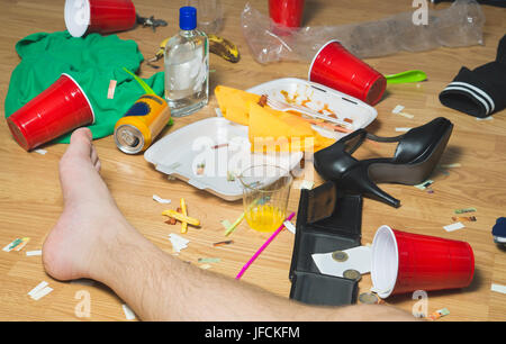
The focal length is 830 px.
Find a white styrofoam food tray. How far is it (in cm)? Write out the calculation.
Pixel: (318, 101)
Endpoints: (246, 90), (375, 118)
Apparent span = √((375 - 246)² + (118 - 90)²) = 132 px
Physical span ≈ 24.3 cm
Depth = focal length · physical span / apparent span = 830 · 24.3 / 132 = 152.8 cm
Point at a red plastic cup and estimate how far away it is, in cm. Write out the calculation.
Pixel: (418, 262)
Endpoints: (372, 260), (473, 265)
Apparent span = √((473 - 372)² + (265 - 260)²) = 101 px
Physical span ≈ 13.9 cm
Depth = focal length · physical span / apparent span = 830 · 13.9 / 101 = 114.2 cm
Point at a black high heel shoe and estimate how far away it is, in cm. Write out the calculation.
Pixel: (385, 169)
Endpoints: (319, 174), (445, 145)
Apparent span = √((445 - 319)² + (174 - 145)²) = 129 px
Physical span ≈ 20.9 cm
Depth = focal length · physical span / apparent span = 830 · 20.9 / 129 = 134.5 cm
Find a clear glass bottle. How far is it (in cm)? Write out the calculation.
Pixel: (187, 66)
Endpoints: (184, 115), (189, 7)
Apparent span = √((189 - 184)² + (115 - 7)²) = 108 px
Physical span ≈ 19.3 cm
Depth = focal length · physical span / apparent span = 830 · 19.3 / 108 = 148.3 cm
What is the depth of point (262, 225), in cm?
127.6
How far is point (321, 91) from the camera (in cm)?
154.7
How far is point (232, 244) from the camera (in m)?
1.250
